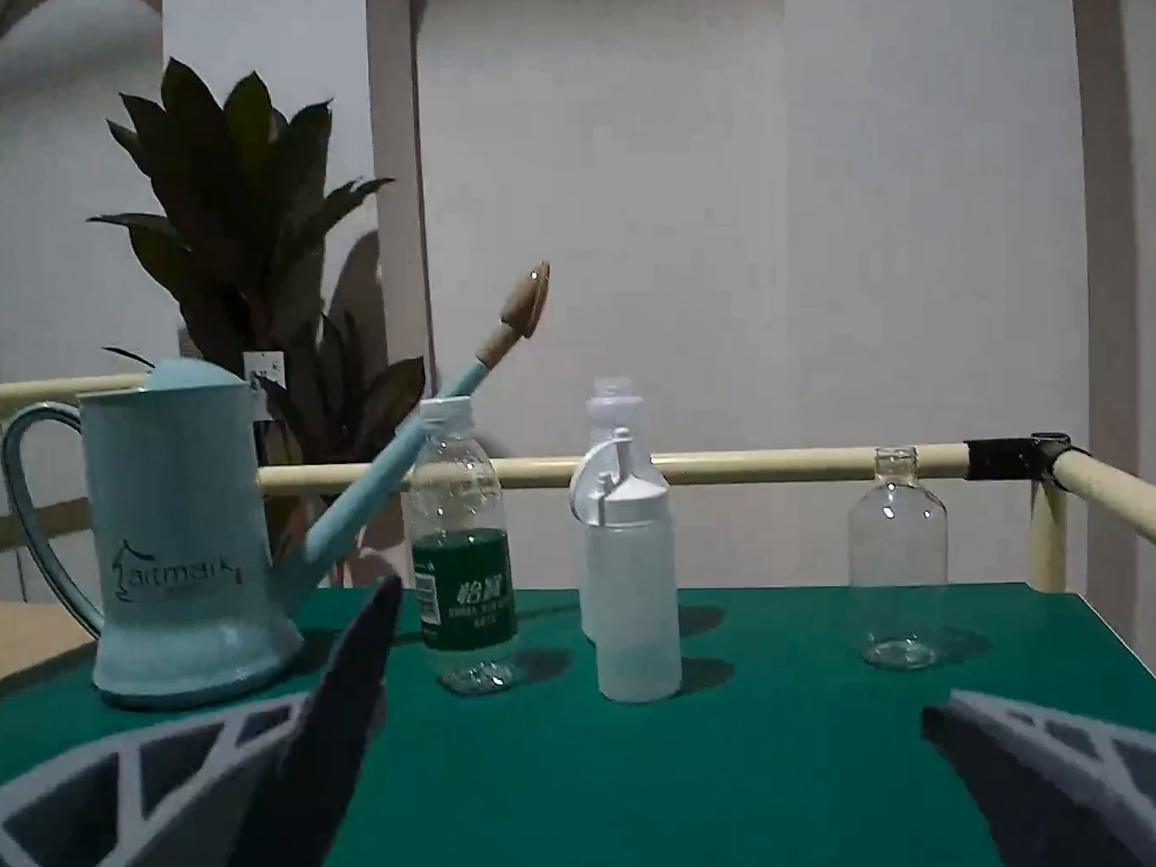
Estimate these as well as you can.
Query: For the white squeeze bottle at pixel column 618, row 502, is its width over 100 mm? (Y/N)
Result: N
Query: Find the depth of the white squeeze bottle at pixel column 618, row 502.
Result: around 480 mm
